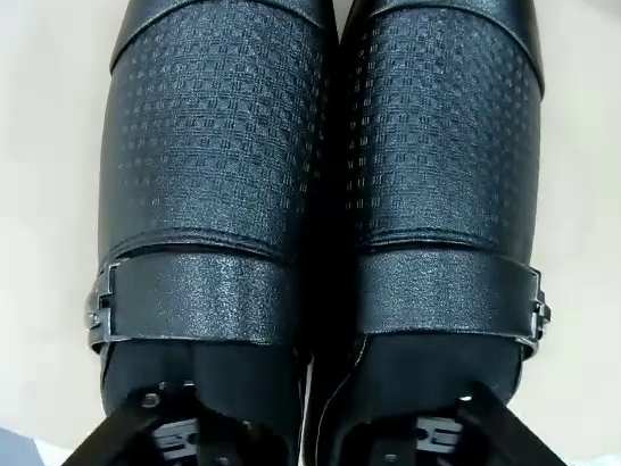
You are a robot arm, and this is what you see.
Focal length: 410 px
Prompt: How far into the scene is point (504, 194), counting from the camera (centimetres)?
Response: 11.1 cm

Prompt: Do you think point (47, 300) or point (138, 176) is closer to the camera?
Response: point (138, 176)

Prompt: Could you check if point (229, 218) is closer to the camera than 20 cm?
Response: yes

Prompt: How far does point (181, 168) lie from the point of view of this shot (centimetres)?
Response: 10.1 cm

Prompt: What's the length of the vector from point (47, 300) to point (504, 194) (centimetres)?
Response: 22.3 cm

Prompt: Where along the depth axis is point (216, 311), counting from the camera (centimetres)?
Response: 9.5 cm

